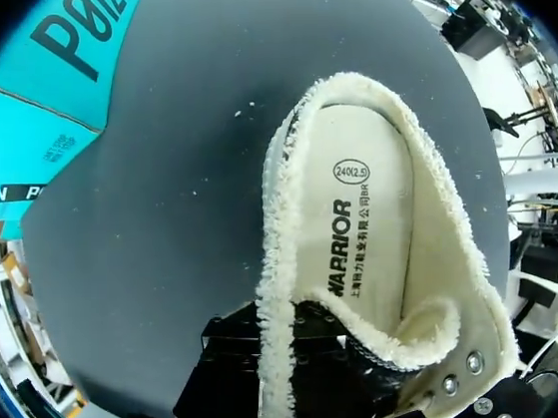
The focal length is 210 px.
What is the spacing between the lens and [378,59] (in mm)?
137

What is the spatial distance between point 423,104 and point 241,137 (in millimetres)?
158

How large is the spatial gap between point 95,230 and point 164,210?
7.8 centimetres

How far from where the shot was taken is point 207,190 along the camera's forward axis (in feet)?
0.427

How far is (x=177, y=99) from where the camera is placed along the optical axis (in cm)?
13.2

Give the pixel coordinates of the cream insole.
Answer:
(365, 209)

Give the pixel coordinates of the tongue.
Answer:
(421, 329)

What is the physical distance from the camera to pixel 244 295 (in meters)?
0.128

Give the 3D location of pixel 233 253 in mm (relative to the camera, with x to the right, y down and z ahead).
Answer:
(-29, 28, 129)

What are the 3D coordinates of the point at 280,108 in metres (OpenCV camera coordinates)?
(0.002, -0.069, 0.133)

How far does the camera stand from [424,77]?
138mm

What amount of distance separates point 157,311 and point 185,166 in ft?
0.360

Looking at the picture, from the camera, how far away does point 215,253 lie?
0.422 feet

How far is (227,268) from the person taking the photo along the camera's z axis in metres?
0.128

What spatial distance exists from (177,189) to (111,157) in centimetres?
7.6

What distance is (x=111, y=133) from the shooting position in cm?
13.0
